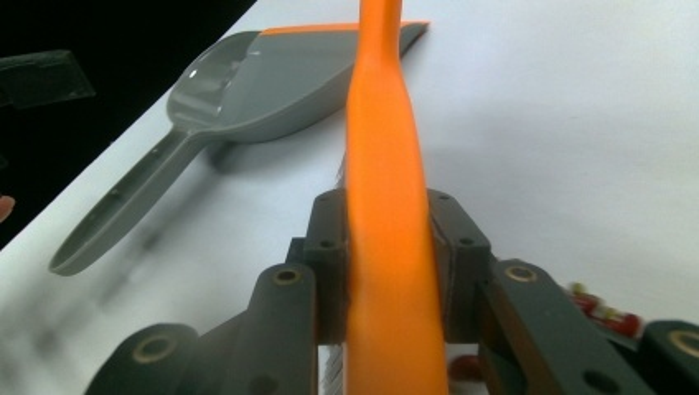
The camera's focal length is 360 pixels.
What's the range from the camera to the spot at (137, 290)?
The distance from the camera to the spot at (137, 290) is 21.0 centimetres.
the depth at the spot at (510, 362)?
The spot at (510, 362) lies at roughly 6.3 centimetres from the camera.
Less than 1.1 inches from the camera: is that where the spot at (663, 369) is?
No.
